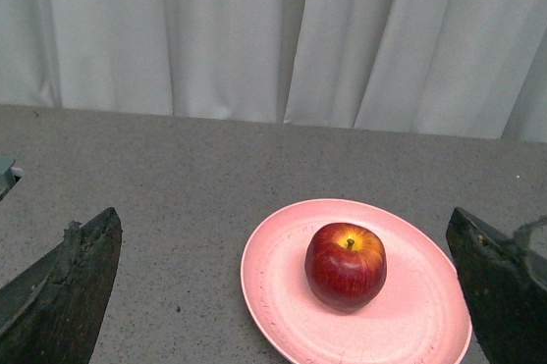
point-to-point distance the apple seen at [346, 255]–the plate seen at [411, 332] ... 10.3 cm
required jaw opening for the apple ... 7.6 cm
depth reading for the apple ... 35.8 cm
